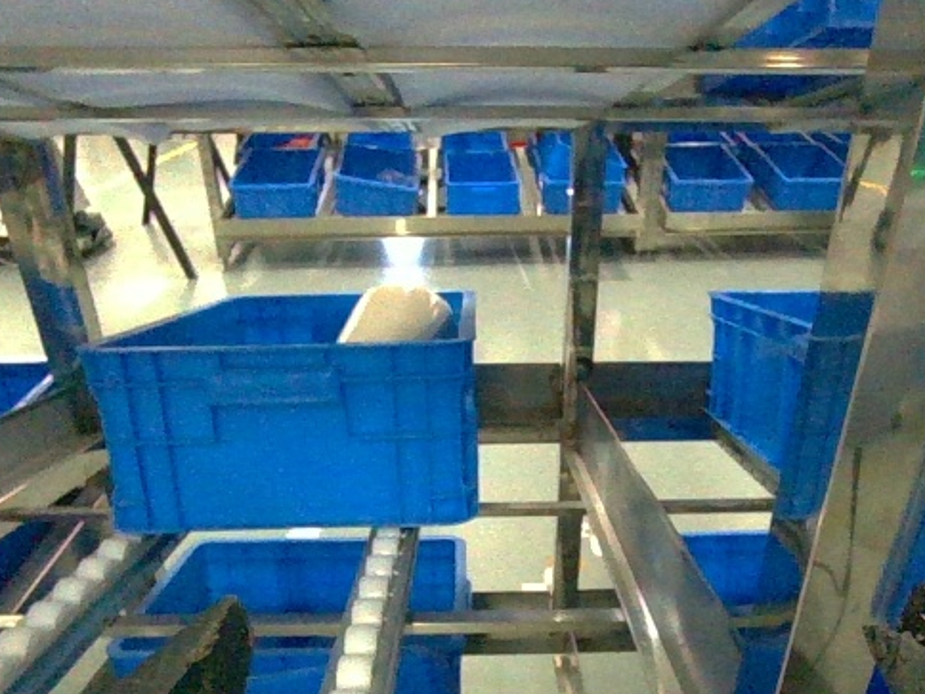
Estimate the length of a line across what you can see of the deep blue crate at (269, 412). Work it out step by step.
Physical size ≈ 30.2 cm
Endpoints: (103, 417), (476, 406)
Size in the image = √((476 − 103)² + (417 − 406)²) = 373 px
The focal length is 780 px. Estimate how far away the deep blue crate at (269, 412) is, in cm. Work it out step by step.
Distance from the camera = focal length × physical size ÷ size in the image = 780 × 30.2 ÷ 373 = 63.2 cm
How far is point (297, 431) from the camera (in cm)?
63.3
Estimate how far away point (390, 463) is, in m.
0.649
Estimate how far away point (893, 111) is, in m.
0.217
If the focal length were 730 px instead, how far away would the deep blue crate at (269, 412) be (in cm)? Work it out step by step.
Distance from the camera = focal length × physical size ÷ size in the image = 730 × 30.2 ÷ 373 = 59.1 cm
